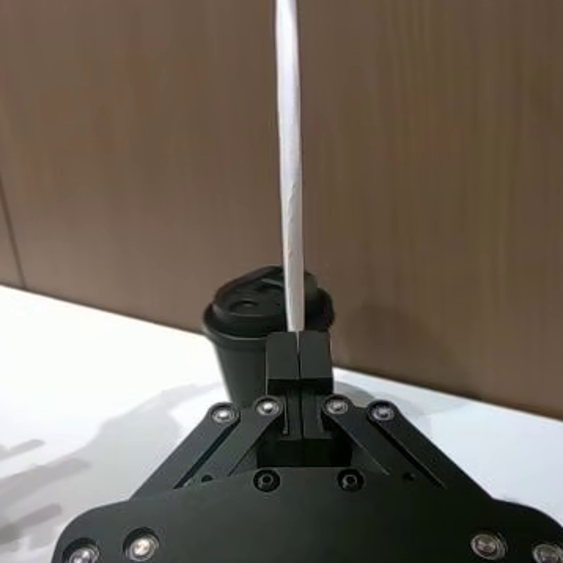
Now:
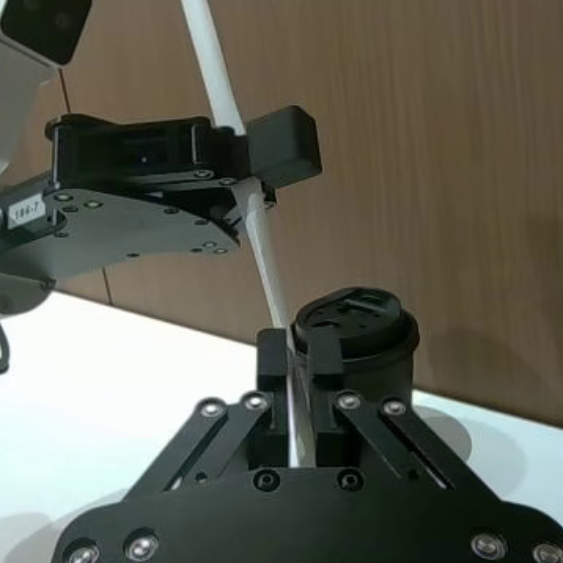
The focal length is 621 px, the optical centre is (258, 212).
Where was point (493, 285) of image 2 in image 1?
[405, 262]
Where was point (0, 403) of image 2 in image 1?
out of view
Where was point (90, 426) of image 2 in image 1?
out of view
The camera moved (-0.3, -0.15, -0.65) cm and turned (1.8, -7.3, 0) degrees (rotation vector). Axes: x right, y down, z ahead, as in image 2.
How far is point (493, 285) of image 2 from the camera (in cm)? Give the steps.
Same point in image 1: (405, 262)
Lens distortion: small
Corrected for the turn = (405, 262) rotated by (-1.8, 7.3, 0) degrees = (492, 284)
Parallax in x = 492 - 493 = -1 px, too small to triangulate
Depth ~ 44.0 cm
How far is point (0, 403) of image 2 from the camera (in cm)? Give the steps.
Same point in image 1: out of view, so can't triangulate
Depth ~ 58.9 cm
